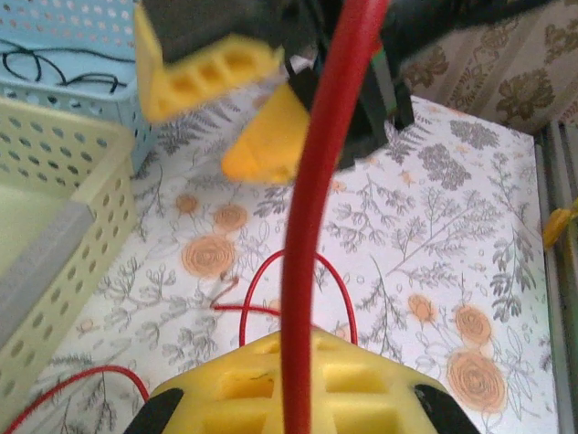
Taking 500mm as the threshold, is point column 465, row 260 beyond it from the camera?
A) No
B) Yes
A
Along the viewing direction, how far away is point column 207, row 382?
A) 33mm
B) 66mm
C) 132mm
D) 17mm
B
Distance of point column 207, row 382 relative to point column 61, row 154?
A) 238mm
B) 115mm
A
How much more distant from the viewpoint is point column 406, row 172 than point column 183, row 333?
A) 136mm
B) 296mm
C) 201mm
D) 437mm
A
